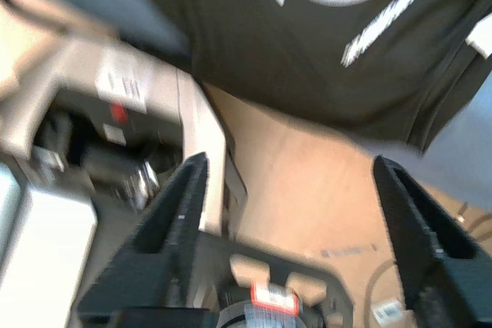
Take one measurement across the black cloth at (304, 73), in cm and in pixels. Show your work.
True size ≈ 29.9 cm
Edges: (192, 73), (488, 73)
Size in the image = 488 - 192 = 296 px
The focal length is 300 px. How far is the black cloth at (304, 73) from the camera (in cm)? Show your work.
Distance from the camera = focal length · true size / size in the image = 300 · 29.9 / 296 = 30.3 cm
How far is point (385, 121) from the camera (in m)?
0.316
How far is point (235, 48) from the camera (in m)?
0.299
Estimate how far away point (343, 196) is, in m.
0.872
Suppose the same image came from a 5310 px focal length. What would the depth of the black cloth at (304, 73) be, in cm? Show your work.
Distance from the camera = focal length · true size / size in the image = 5310 · 29.9 / 296 = 536.4 cm
